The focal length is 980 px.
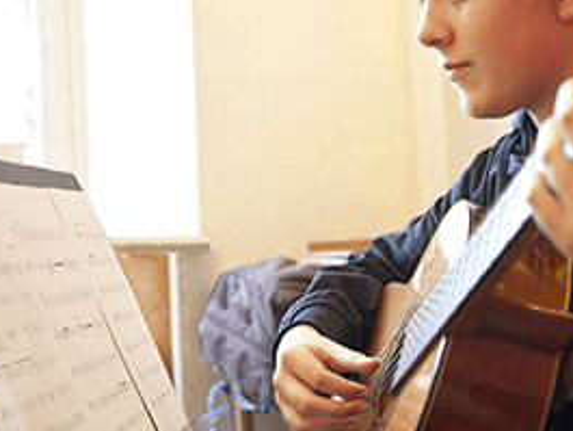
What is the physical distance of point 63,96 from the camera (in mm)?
3122

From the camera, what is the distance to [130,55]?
304 centimetres

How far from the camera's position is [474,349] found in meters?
0.84

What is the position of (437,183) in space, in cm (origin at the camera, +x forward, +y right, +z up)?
(307, 48, 10)

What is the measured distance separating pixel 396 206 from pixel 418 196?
0.09 metres

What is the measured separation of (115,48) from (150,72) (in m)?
0.17

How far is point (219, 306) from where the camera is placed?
2.65 metres

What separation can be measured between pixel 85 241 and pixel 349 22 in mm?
2121

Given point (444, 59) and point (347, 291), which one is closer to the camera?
point (444, 59)

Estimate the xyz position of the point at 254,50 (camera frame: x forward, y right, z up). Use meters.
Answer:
(2.96, -0.10, 0.50)

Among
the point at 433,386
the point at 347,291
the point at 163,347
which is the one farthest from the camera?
the point at 163,347

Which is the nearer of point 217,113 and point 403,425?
point 403,425

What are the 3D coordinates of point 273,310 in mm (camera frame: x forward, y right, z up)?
(2270, -27, -218)

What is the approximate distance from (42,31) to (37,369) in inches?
96.1

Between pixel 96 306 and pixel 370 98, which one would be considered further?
pixel 370 98

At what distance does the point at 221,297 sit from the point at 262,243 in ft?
1.06

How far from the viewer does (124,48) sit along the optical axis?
306 cm

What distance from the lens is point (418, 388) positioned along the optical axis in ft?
2.93

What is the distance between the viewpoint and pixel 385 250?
1.42 meters

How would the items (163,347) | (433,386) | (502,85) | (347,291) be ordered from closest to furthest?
(433,386) → (502,85) → (347,291) → (163,347)

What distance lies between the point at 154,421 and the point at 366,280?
1.29ft

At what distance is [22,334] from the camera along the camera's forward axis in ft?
2.76

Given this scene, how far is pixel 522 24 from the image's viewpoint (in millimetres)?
978
